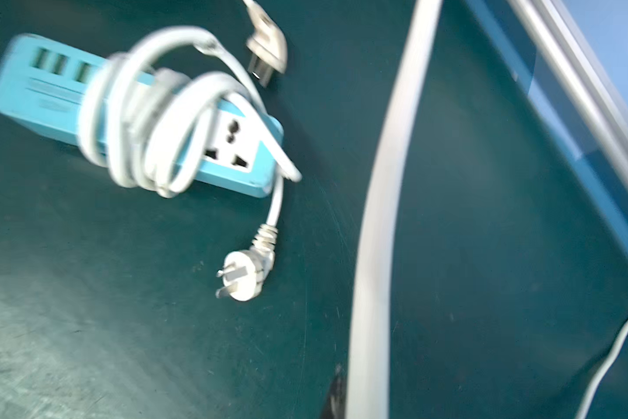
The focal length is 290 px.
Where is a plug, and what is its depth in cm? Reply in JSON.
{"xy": [246, 268], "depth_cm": 22.1}
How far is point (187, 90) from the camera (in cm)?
18.2
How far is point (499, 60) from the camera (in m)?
0.425
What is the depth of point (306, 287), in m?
0.262
